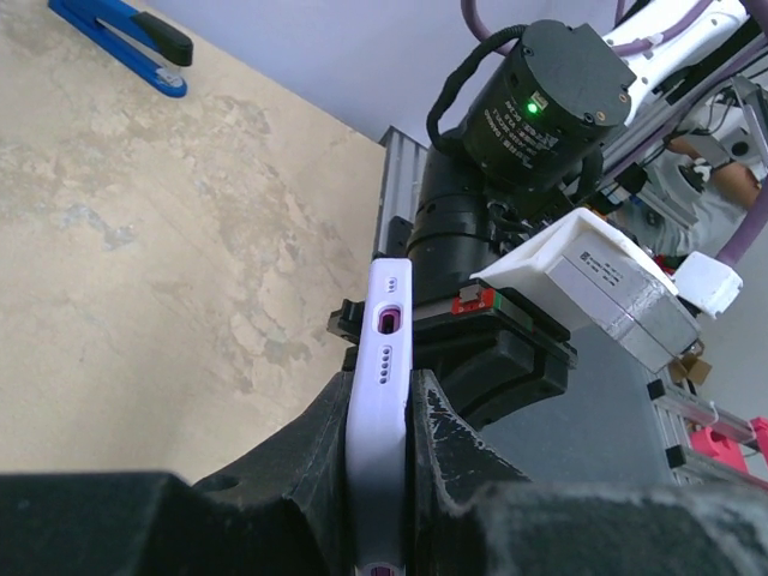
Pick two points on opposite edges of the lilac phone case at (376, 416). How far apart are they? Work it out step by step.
True size ≈ 1.2 cm
Edges: (348, 415), (404, 417)
Size in pixels = sqrt((404 - 348)^2 + (417 - 415)^2) = 56 px
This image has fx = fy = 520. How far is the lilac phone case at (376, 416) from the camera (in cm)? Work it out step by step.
Depth = focal length * true size / size in pixels = 520 * 1.2 / 56 = 11.1 cm
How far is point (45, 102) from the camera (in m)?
0.472
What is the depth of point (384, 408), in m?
0.102
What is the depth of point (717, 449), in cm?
86.3
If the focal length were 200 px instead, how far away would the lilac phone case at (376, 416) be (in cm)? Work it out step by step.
Depth = focal length * true size / size in pixels = 200 * 1.2 / 56 = 4.3 cm
